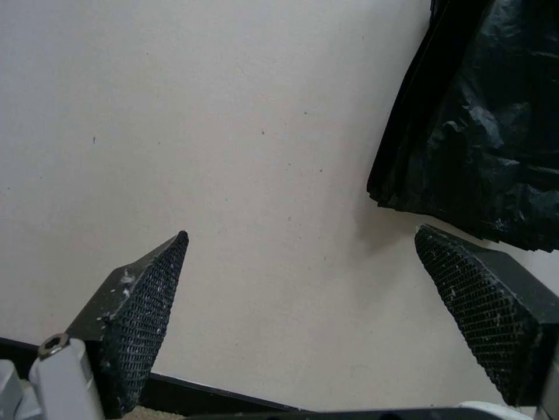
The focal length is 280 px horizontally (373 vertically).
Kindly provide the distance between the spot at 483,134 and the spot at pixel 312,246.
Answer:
23.9 centimeters
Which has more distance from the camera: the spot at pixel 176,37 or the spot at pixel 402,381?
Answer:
The spot at pixel 402,381
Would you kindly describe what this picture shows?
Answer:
A robot gripper's two dark textured fingers are open above a pale, lightly speckled surface, with a shiny black plastic item at the upper right.
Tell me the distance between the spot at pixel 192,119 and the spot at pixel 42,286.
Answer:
31.9 centimeters
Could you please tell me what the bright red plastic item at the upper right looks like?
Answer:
The plastic item at the upper right is actually black, and it looks shiny and wrinkled.
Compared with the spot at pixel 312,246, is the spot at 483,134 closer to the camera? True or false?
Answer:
True
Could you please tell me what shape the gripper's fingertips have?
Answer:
Tapered, wedge-like
